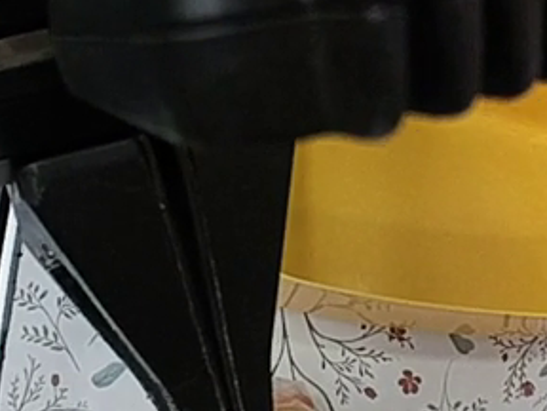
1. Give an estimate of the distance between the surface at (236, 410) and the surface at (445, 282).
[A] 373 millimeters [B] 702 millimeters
A
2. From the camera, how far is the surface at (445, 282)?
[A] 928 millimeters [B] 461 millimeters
B
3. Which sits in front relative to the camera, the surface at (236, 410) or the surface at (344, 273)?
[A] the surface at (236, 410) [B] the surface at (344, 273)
A
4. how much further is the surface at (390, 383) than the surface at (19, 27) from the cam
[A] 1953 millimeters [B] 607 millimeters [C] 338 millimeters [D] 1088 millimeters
C
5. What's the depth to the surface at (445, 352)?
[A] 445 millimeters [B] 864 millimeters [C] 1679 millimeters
A
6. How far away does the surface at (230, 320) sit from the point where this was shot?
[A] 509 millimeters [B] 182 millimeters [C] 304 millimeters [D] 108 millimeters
D
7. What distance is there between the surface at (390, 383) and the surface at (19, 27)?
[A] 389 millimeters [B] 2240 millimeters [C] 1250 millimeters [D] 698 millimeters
A
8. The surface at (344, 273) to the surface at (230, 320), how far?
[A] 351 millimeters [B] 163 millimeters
A
